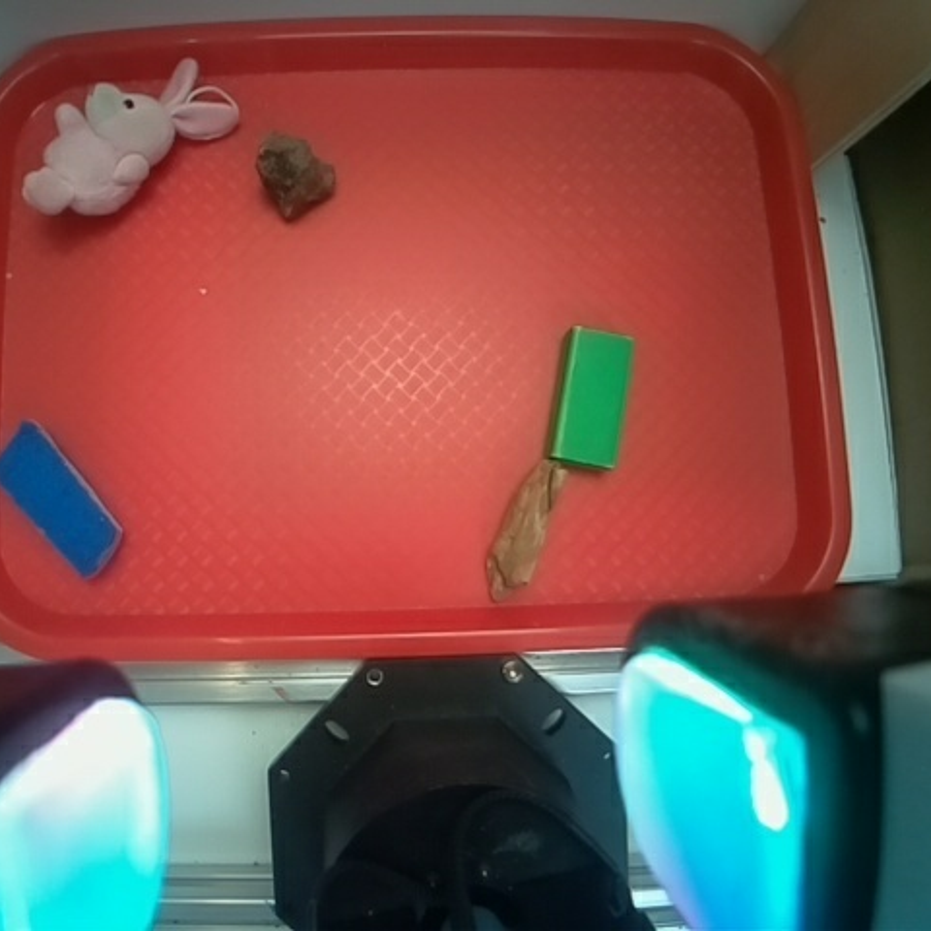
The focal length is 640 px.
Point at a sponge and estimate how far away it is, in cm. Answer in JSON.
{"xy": [33, 474], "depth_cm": 28.5}
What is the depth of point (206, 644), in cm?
27.4
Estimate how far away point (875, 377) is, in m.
0.303
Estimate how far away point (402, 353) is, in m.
0.300
